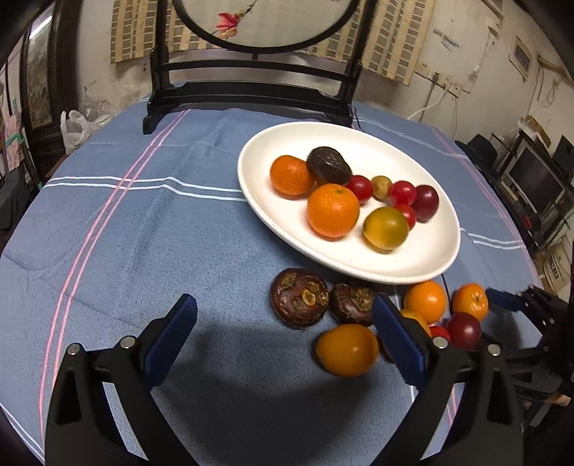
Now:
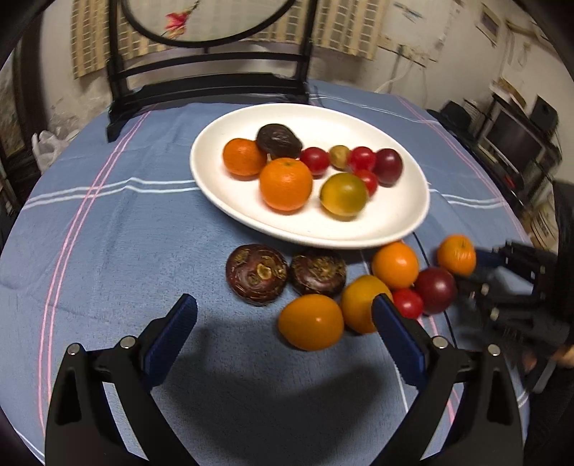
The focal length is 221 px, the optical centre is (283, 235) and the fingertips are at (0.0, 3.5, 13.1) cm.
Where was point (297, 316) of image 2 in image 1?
[334, 342]
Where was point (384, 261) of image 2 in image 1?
[417, 297]
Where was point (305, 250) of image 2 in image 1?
[346, 279]
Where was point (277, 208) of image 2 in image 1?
[322, 233]
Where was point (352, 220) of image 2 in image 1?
[389, 254]
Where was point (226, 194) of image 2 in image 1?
[272, 211]
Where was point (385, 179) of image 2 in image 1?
[421, 215]
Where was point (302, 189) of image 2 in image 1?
[350, 219]
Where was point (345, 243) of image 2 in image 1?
[383, 277]
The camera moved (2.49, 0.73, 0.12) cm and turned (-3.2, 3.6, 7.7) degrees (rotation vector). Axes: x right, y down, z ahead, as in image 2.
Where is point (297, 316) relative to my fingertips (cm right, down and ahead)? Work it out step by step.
Match in image 1: (334, 342)
Lens distortion: too large to triangulate
Depth by eye ~ 11.7 cm
Right of the camera ~ 0.7 cm
Down from the camera ~ 4.5 cm
From the fingertips = (right, down, depth) - fingertips = (0.7, 4.5, 11.7) - (0.0, 3.5, 13.1) = (0.7, 1.0, -1.4) cm
Between the fingers? yes
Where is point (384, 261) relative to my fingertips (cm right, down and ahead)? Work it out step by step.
Match in image 1: (417, 297)
Lens distortion: too large to triangulate
Depth by eye ~ 14.9 cm
Right of the camera ~ 7.4 cm
Down from the camera ~ 1.9 cm
From the fingertips = (right, down, depth) - fingertips = (7.4, 1.9, 14.9) - (0.0, 3.5, 13.1) = (7.4, -1.6, 1.8) cm
Between the fingers? no
